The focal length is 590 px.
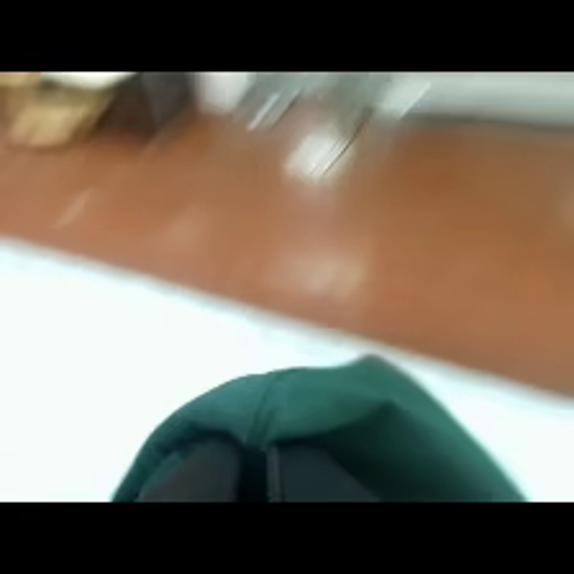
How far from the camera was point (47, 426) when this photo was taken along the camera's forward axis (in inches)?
25.03

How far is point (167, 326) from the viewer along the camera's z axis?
71.1 cm

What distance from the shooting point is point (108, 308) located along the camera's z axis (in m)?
0.74

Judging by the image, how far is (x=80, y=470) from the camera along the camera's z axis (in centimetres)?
59.8

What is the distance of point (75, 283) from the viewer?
2.526ft

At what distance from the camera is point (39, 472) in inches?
23.65
